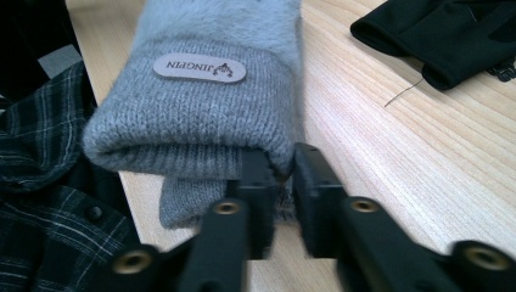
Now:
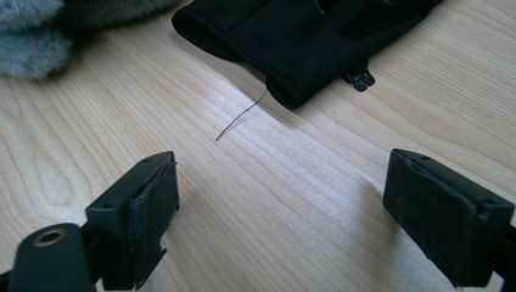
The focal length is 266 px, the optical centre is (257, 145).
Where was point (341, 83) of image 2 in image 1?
[485, 74]
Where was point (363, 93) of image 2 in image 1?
[506, 83]
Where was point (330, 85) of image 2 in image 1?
[475, 76]
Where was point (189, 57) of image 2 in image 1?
[361, 52]
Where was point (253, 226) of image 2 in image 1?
[413, 159]
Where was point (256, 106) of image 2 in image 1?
[413, 87]
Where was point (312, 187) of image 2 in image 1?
[457, 142]
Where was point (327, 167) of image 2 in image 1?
[470, 131]
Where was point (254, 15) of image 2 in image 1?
[417, 23]
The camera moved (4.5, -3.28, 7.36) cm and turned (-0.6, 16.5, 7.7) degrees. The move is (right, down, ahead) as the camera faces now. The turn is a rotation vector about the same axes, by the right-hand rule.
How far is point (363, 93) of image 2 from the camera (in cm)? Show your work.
Same point in image 1: (506, 83)
Lens distortion: small
With the camera's turn undone = (506, 83) rotated by (0.6, -16.5, -7.7) degrees = (383, 69)
Shift in y = 69 - 93 = -24 px
Pixels from centre = 69 - 145 = -76 px
Depth = (focal length × move down - pixels from centre × move ahead) / shift = (266 × (-3.28) - (-76) × 7.36) / (-24) = (-872.48 - (-559.36)) / (-24) = -313.12 / (-24) = 13.0 cm
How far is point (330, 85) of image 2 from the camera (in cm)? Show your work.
Same point in image 1: (475, 76)
Lens distortion: small
With the camera's turn undone = (475, 76) rotated by (0.6, -16.5, -7.7) degrees = (361, 65)
Shift in x = 361 - 330 = 31 px
Pixels from centre = 361 - 257 = 104 px
Depth = (focal length × move right - pixels from centre × move ahead) / shift = (266 × 4.5 - 104 × 7.36) / 31 = (1197 - 765.44) / 31 = 431.56 / 31 = 13.9 cm
